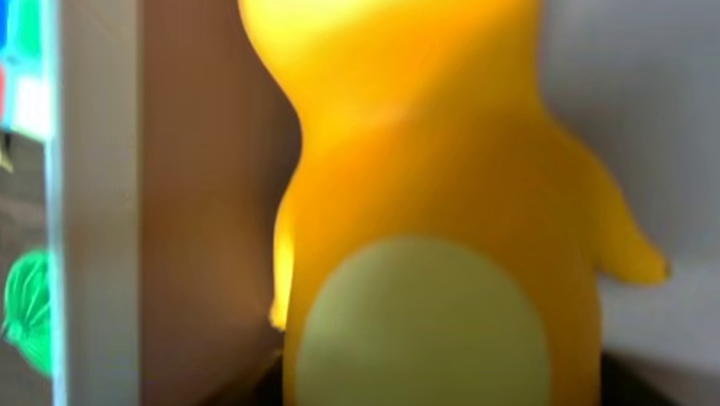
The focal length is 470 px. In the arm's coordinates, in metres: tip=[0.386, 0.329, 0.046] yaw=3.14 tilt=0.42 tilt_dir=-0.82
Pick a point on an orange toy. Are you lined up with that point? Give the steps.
Orange toy: at (457, 221)
Going straight down, the gripper lands at: (430, 379)
Error right in the picture ≈ 0.009 m
Error up in the picture ≈ 0.035 m
Picture right, in the arm's axes = (cos(yaw), sin(yaw)) = (cos(3.14), sin(3.14)) = (-1.000, 0.002)
Picture up, in the arm's axes = (-sin(yaw), cos(yaw)) = (-0.002, -1.000)
Move = error right * picture right + error up * picture up = 0.009 * (-1.000, 0.002) + 0.035 * (-0.002, -1.000) = (-0.009, -0.035) m
Goal = tip + move = (0.386, 0.329) + (-0.009, -0.035) = (0.377, 0.294) m
Distance to move = sqrt((-0.009)^2 + (-0.035)^2) = 0.036 m
Lined up (within 0.02 m)? 0.036 >= 0.02, so no
